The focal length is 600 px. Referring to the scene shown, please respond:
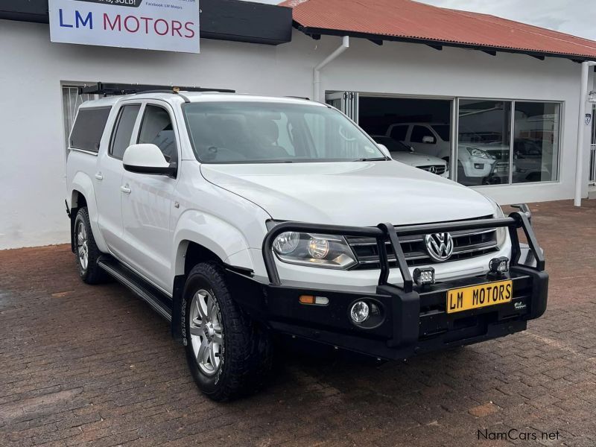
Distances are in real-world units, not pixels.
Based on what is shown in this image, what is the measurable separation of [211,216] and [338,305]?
1.06 meters

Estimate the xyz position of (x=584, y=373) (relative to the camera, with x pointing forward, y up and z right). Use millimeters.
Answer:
(4070, -1024, 1954)

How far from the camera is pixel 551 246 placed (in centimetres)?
878

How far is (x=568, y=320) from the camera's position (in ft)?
17.1

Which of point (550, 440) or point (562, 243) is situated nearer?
point (550, 440)

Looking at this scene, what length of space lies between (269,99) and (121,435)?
2873 millimetres

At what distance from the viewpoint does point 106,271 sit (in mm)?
5688

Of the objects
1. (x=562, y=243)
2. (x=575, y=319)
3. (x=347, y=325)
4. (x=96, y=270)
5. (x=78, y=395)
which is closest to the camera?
(x=347, y=325)

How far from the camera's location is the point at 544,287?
11.1ft

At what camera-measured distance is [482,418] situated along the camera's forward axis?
3.47 m

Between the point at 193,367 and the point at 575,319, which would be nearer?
the point at 193,367

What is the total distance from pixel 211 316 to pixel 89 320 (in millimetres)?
2136

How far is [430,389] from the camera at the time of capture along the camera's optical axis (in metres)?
3.86

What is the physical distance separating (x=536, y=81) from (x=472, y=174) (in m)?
2.63

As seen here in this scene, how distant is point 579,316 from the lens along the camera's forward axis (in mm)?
5332

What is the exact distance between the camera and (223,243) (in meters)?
3.38

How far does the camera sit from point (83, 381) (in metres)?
4.01

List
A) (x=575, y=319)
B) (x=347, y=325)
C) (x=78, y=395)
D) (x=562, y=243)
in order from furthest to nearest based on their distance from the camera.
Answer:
(x=562, y=243)
(x=575, y=319)
(x=78, y=395)
(x=347, y=325)

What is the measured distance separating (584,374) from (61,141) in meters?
7.49

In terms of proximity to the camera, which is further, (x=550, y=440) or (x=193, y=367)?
(x=193, y=367)

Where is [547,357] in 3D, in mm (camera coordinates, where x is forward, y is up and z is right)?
(4371, -980, 1826)

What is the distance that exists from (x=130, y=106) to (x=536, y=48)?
9837mm

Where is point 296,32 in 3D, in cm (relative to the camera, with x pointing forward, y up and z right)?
(1048, 336, -2)
